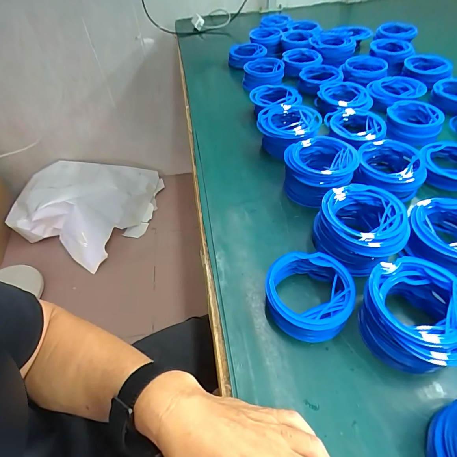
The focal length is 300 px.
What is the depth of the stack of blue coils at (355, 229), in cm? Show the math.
Endpoints: (312, 229), (410, 229)
Actual size ~ 13.0 cm
Size in the image = 410 - 312 = 98 px
Distance = focal length * actual size / size in the image = 300 * 13.0 / 98 = 39.8 cm
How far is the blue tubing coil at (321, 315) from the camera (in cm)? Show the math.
Endpoints: (312, 253), (312, 343)
Actual size ~ 10.6 cm
Size in the image = 343 - 253 = 90 px
Distance = focal length * actual size / size in the image = 300 * 10.6 / 90 = 35.3 cm
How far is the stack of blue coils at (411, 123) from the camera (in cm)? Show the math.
Endpoints: (386, 122), (443, 122)
Actual size ~ 11.6 cm
Size in the image = 443 - 386 = 57 px
Distance = focal length * actual size / size in the image = 300 * 11.6 / 57 = 61.1 cm
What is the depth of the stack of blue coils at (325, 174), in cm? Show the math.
Endpoints: (284, 162), (359, 162)
Actual size ~ 11.8 cm
Size in the image = 359 - 284 = 75 px
Distance = focal length * actual size / size in the image = 300 * 11.8 / 75 = 47.2 cm
